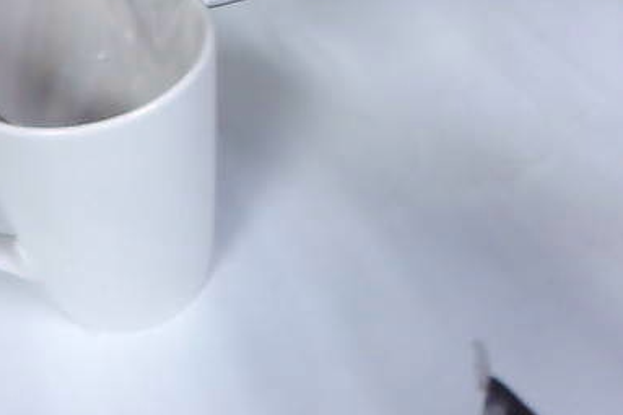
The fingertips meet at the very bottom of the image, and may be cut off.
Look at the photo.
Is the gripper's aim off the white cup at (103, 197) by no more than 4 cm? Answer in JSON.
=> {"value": false}
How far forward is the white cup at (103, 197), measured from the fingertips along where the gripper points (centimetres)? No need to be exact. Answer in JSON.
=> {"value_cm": 12}
